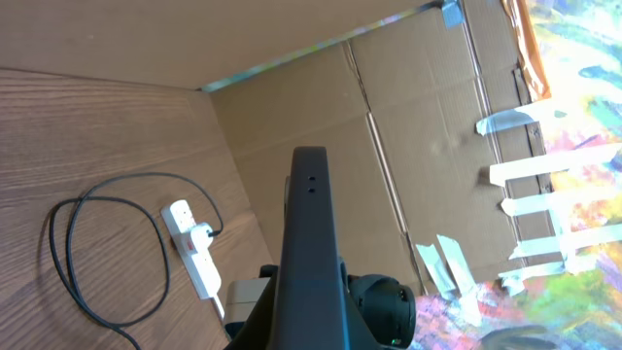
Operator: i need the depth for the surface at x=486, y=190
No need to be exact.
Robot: 90 centimetres
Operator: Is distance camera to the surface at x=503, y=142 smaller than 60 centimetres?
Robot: no
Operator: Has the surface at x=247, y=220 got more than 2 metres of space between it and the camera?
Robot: no
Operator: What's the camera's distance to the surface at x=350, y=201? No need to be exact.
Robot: 96 centimetres
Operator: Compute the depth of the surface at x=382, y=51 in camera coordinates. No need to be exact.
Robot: 87 centimetres
